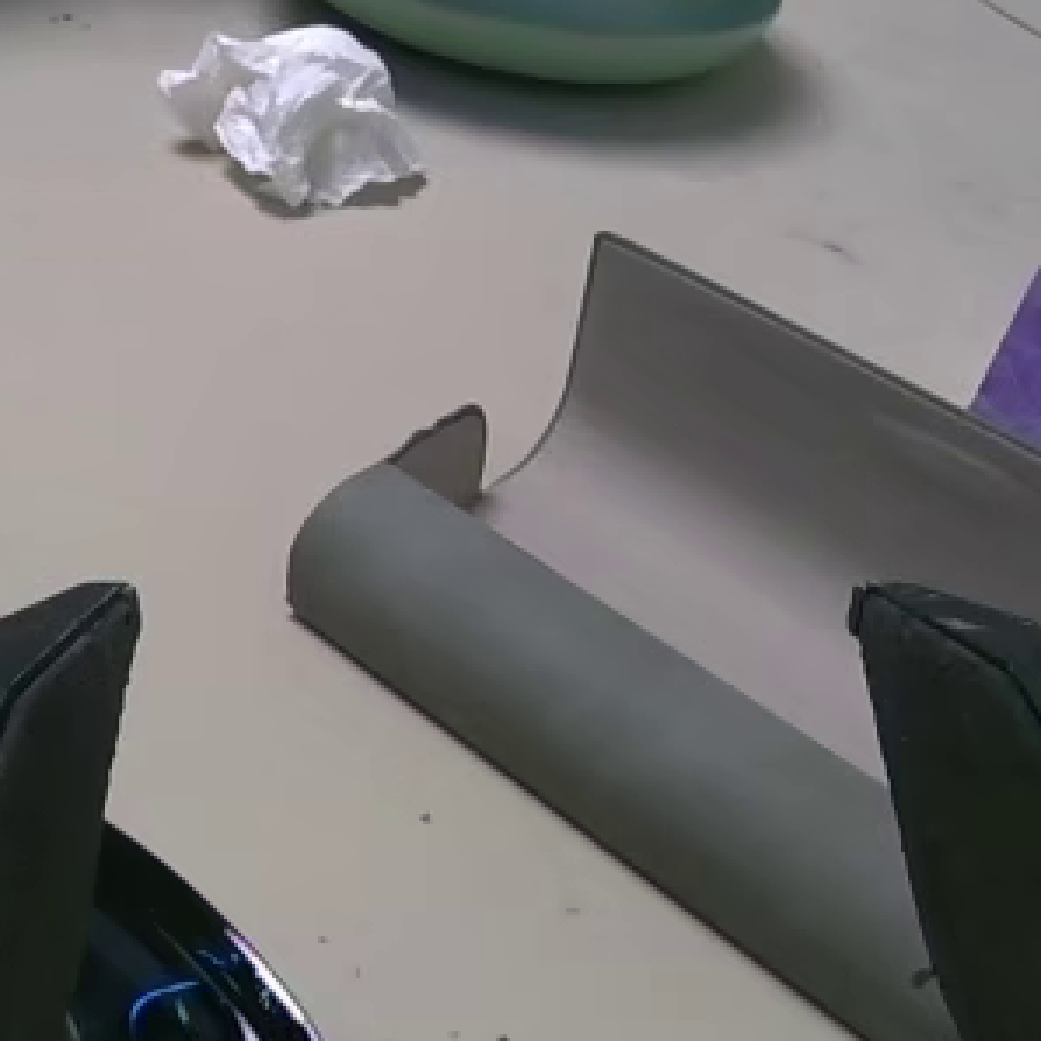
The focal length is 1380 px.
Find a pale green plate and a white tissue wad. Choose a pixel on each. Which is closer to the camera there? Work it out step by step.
Pale green plate: at (675, 29), depth ≈ 44.4 cm
White tissue wad: at (295, 106), depth ≈ 35.7 cm
Comparison: 35.7 < 44.4
Closer to the camera: white tissue wad
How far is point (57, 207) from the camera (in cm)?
34.9
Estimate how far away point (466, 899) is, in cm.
20.6
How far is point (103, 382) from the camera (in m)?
0.29
